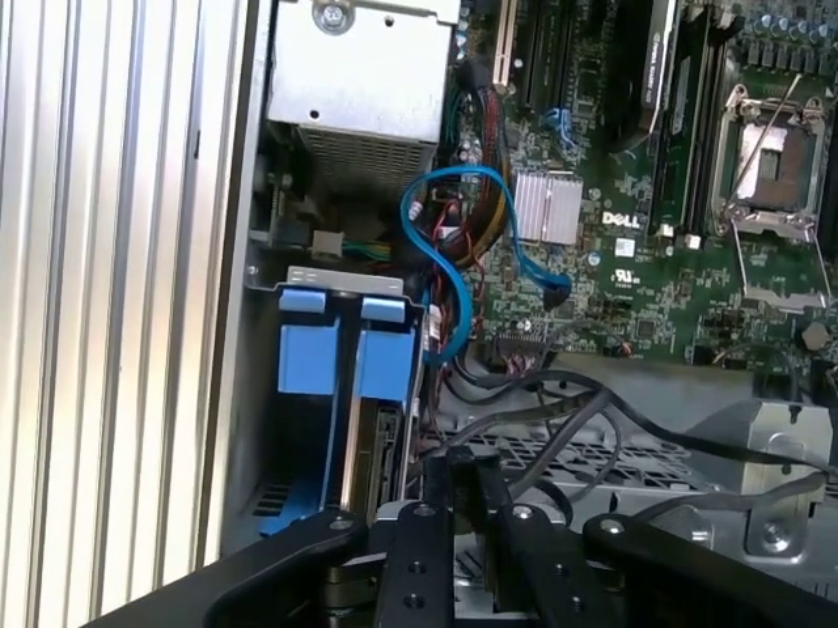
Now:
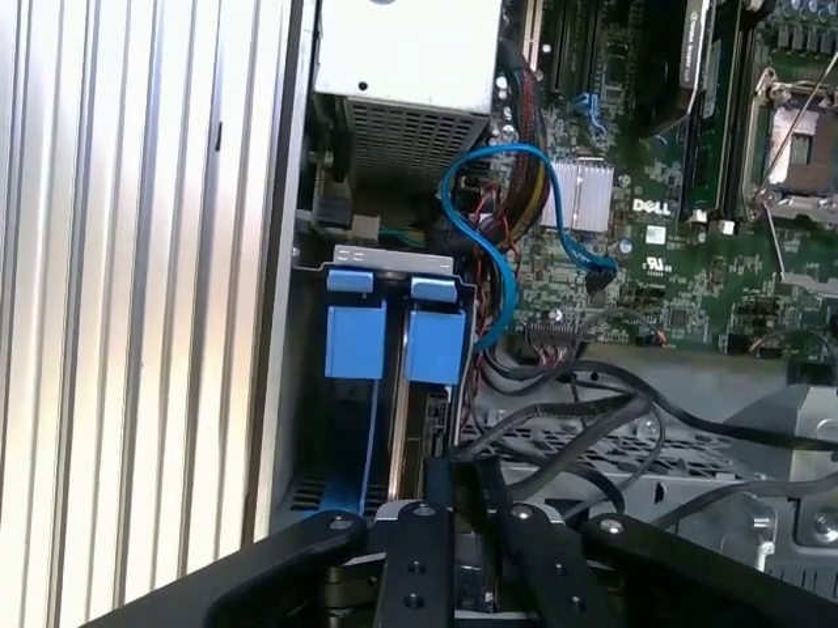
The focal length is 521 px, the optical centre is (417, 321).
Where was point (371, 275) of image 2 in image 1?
[323, 295]
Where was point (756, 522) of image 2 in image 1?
[694, 535]
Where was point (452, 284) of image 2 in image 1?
[401, 305]
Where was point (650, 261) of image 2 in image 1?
[618, 273]
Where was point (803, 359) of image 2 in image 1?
[768, 370]
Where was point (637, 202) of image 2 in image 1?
[606, 215]
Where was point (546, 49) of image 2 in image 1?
[518, 63]
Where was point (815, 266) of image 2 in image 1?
[781, 280]
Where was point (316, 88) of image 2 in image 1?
[269, 116]
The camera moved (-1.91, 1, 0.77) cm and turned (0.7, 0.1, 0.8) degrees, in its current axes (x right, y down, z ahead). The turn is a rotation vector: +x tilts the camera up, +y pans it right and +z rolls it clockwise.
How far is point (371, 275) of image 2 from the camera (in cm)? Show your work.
Match in image 1: (323, 295)
Lens distortion: small
With the camera's turn undone = (323, 295) rotated by (-0.7, -0.1, -0.8) degrees = (322, 303)
Parallax in x = 322 - 371 = -49 px
Pixels from centre = 322 - 417 = -95 px
Depth = (focal length * move right - pixels from centre * move ahead) / parallax = (521 * (-1.91) - (-95) * 0.77) / (-49) = (-995.11 - (-73.15)) / (-49) = -921.96 / (-49) = 18.8 cm
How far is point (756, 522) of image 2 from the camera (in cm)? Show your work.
Match in image 1: (694, 535)
Lens distortion: small
With the camera's turn undone = (694, 535) rotated by (-0.7, -0.1, -0.8) degrees = (697, 538)
Parallax in x = 697 - 756 = -59 px
Pixels from centre = 697 - 417 = 280 px
Depth = (focal length * move right - pixels from centre * move ahead) / parallax = (521 * (-1.91) - 280 * 0.77) / (-59) = (-995.11 - 215.6) / (-59) = -1210.71 / (-59) = 20.5 cm
